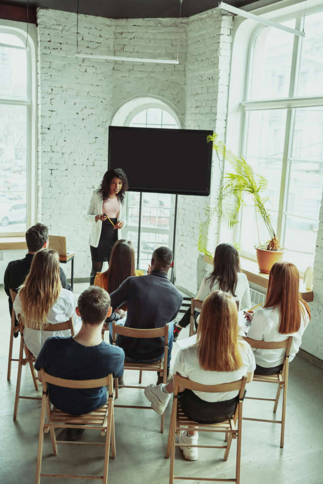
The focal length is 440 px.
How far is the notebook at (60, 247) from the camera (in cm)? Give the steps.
Edges: (49, 235), (70, 254)
Actual size ~ 34.2 cm
Size in pixels = sqrt((70 - 49)**2 + (254 - 235)**2) = 28 px
Distance = focal length * actual size / size in pixels = 440 * 34.2 / 28 = 537.4 cm
